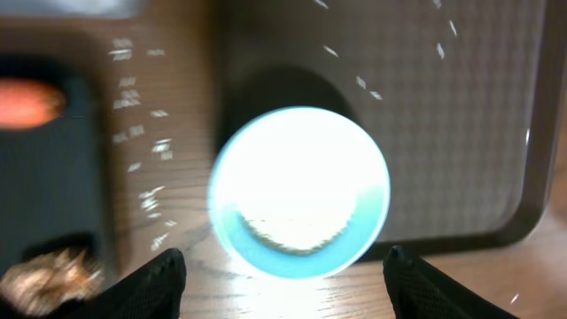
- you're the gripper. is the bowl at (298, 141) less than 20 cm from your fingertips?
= Yes.
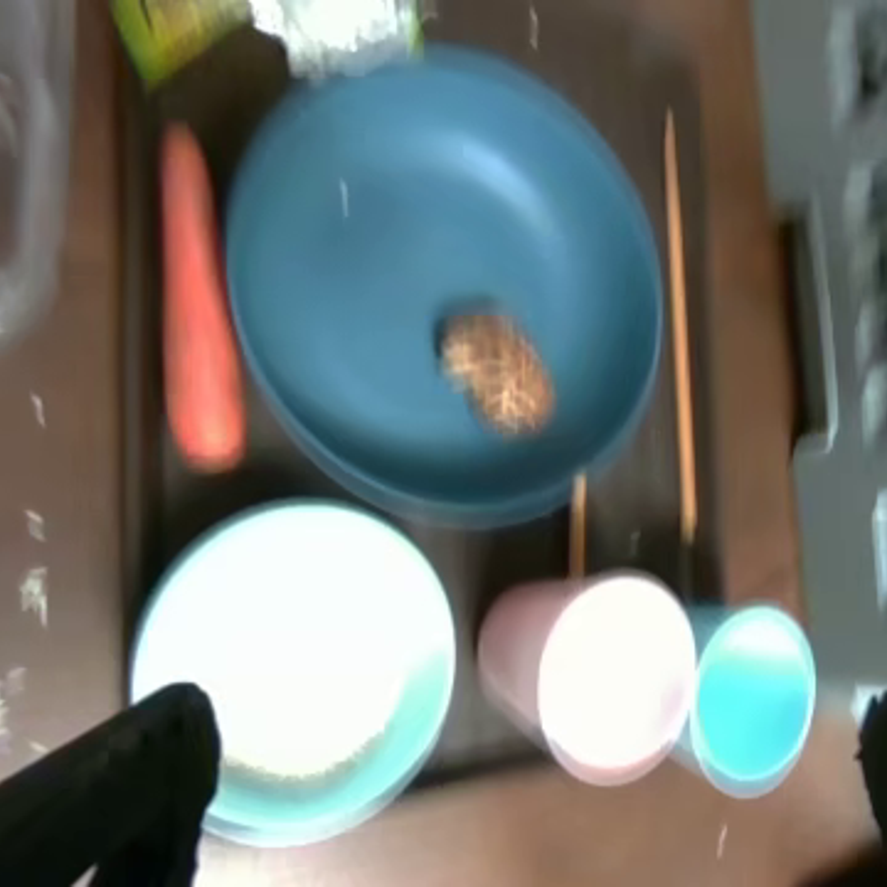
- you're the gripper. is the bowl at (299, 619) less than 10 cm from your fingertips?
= No.
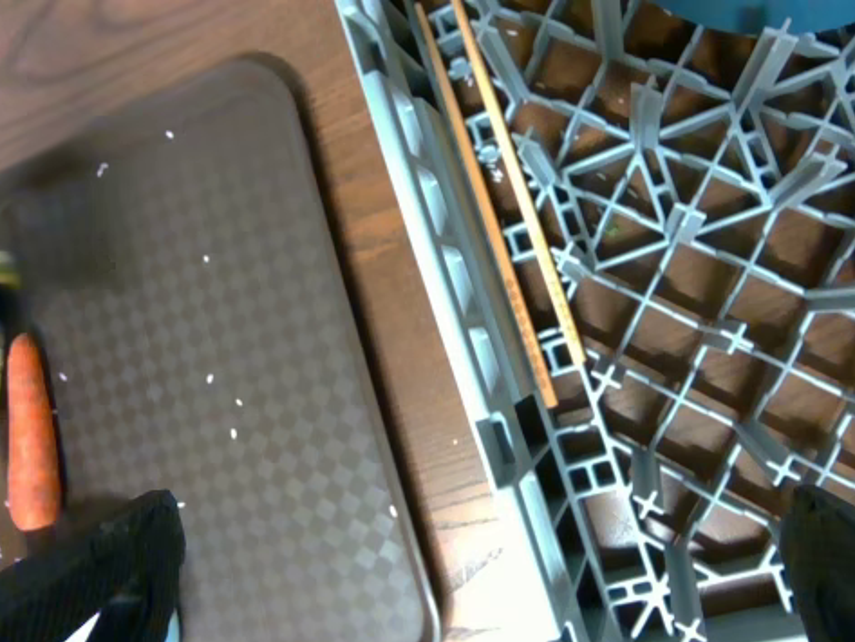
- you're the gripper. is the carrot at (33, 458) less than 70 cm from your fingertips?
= Yes.
